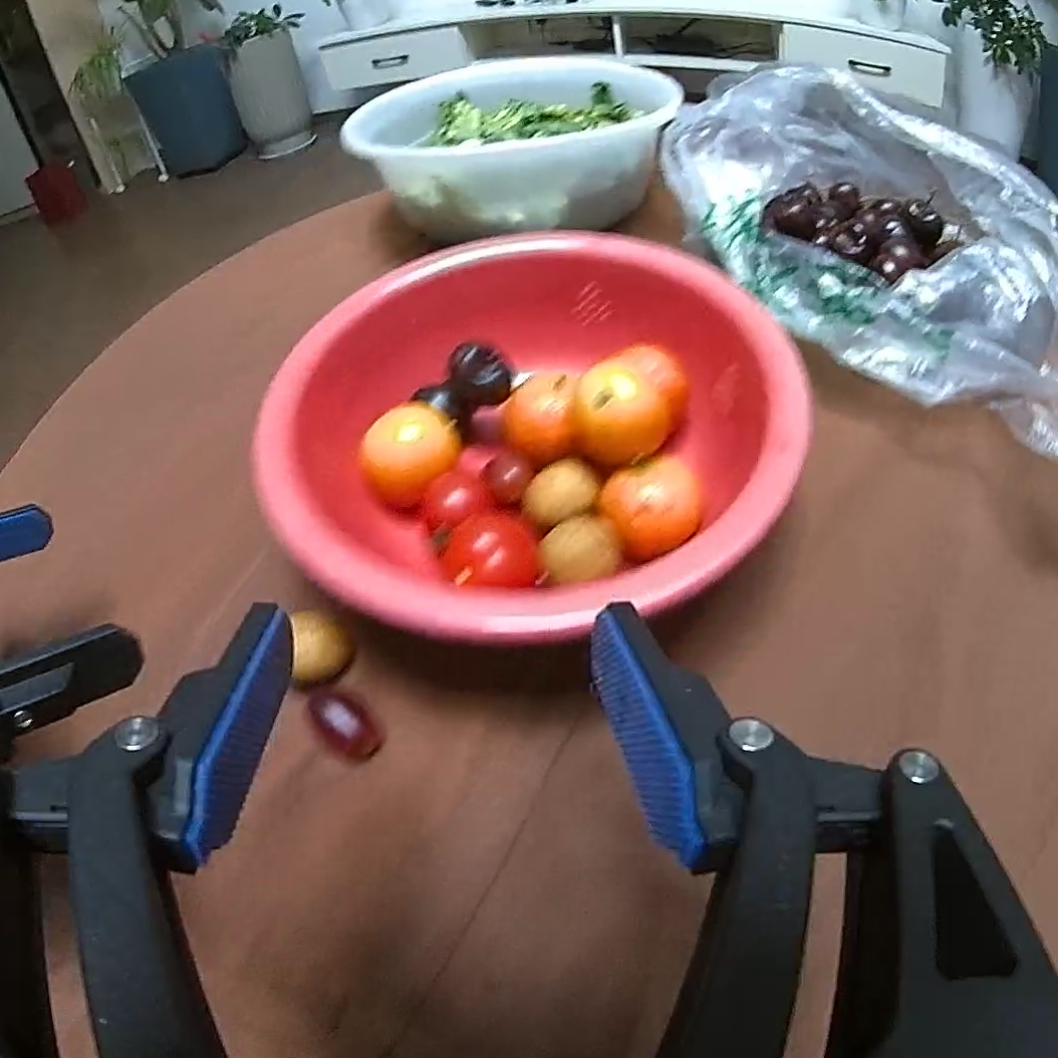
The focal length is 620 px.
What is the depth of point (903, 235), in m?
0.26
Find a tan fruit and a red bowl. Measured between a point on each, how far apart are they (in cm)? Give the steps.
Tan fruit: at (323, 647), depth ≈ 19.5 cm
Red bowl: at (328, 384), depth ≈ 24.5 cm
Difference in the image plane ≈ 9.3 cm
Depth difference = 24.5 - 19.5 = 5.0 cm
Total distance = √(difference in the image plane² + depth difference²) = √(9.3² + 5.0²) = 10.6 cm
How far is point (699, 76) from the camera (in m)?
1.54
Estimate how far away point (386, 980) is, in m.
0.13
